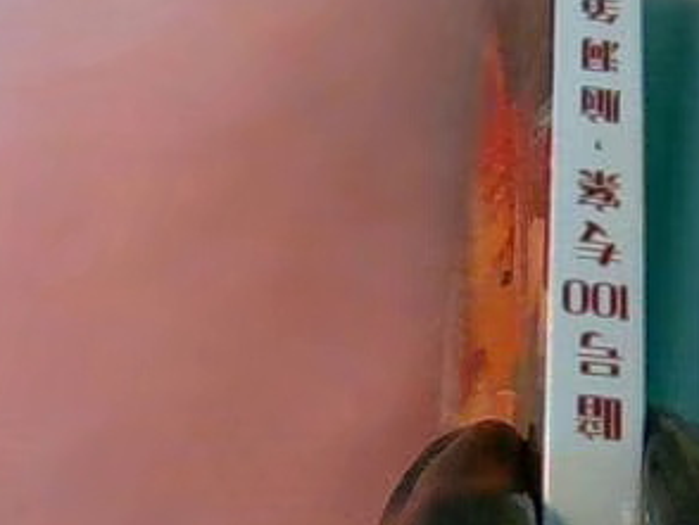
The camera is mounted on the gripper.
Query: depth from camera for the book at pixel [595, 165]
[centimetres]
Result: 9.1 cm.
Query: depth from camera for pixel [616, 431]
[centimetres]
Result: 7.9 cm.
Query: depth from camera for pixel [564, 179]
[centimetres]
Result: 8.9 cm.
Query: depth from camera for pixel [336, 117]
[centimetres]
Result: 20.3 cm.
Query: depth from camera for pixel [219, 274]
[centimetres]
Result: 18.7 cm.
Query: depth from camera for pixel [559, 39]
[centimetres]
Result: 9.6 cm.
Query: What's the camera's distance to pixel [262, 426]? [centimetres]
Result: 17.9 cm.
